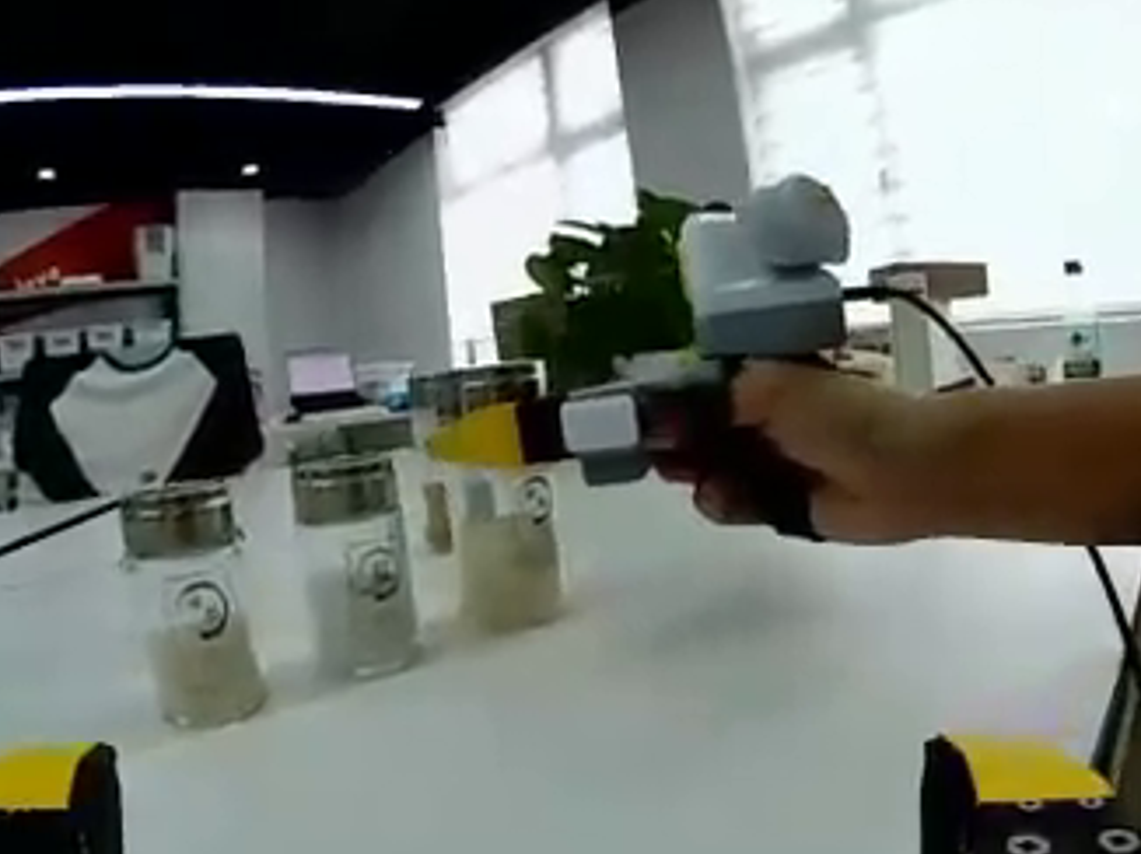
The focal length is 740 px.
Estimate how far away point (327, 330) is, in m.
5.46
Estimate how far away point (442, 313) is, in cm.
460.9
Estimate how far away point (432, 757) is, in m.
0.21
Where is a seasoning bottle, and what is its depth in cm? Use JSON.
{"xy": [180, 537], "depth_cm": 23.8}
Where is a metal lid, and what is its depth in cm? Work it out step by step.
Location: (344, 488)
Edge pixels: (296, 497), (393, 482)
Apparent size = √((393 - 296)² + (497 - 482)²) = 98 px
True size ≈ 4.0 cm
Depth = focal length · true size / apparent size = 740 · 4.0 / 98 = 30.2 cm
